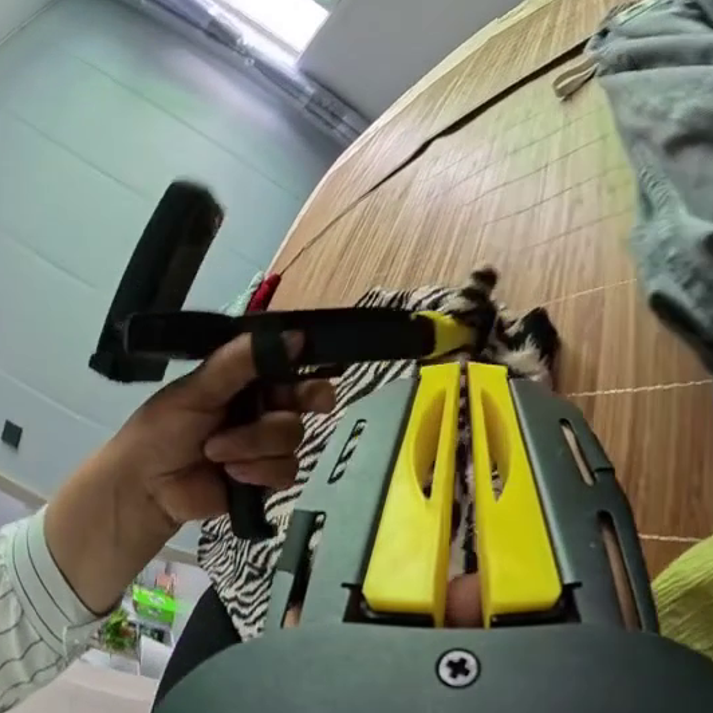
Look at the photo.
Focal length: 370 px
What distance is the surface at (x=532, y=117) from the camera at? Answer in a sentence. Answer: It's 33.7 cm away.
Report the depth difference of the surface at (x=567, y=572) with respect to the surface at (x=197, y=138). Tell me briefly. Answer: Roughly -168.5 cm.
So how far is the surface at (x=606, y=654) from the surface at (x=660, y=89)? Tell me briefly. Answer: Straight line: 18.9 cm.
